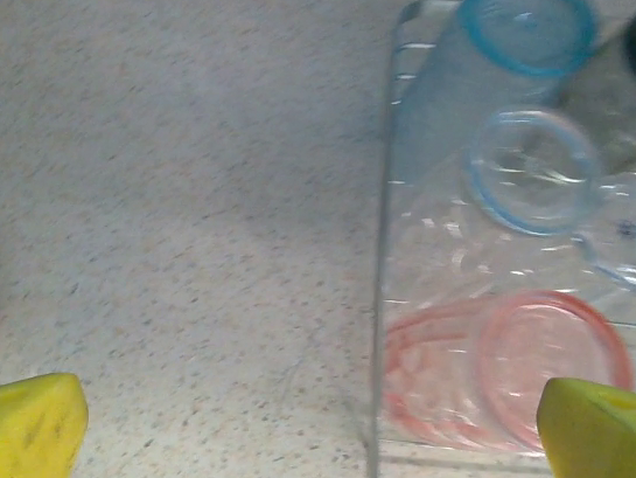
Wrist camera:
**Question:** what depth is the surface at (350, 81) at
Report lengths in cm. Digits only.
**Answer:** 39.2

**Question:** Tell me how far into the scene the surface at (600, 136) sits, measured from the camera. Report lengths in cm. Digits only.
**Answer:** 25.4

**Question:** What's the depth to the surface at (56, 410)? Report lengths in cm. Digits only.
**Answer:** 8.4

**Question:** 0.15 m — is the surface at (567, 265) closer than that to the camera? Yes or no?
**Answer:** No

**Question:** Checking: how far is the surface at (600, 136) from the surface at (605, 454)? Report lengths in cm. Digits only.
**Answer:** 22.9

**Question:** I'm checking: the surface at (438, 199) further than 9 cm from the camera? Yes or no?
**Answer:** Yes

